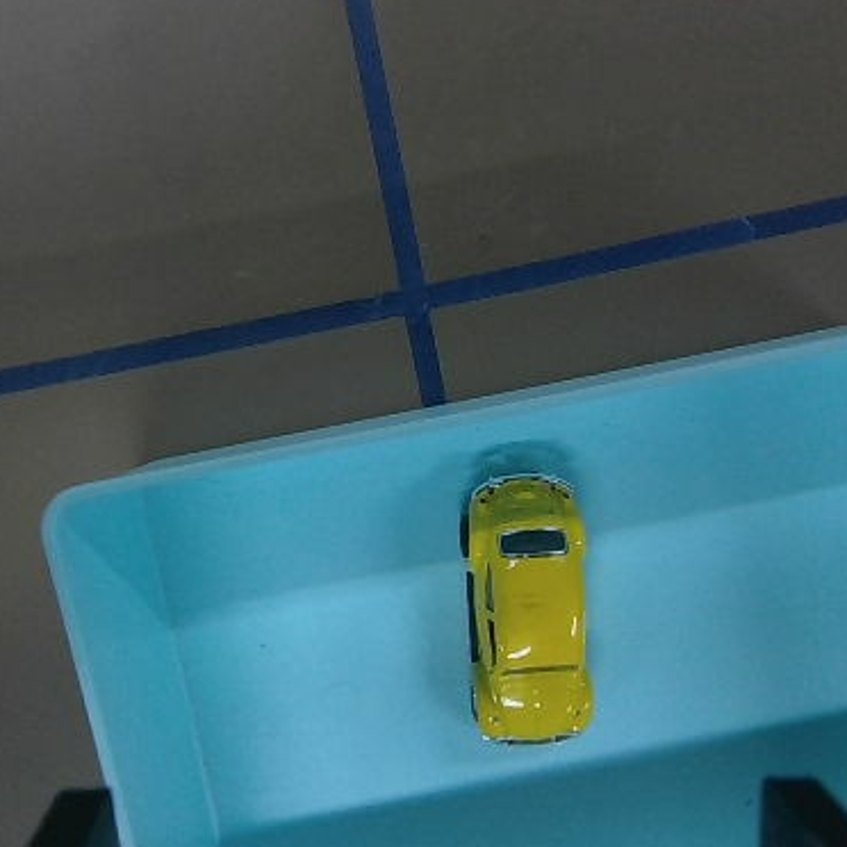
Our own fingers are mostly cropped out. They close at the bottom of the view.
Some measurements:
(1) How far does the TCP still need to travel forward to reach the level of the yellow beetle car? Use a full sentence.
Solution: To be level with the yellow beetle car, the gripper must still advance 246 mm.
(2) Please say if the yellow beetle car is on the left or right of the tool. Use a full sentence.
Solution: In the photo, the yellow beetle car is found to the right of the gripper.
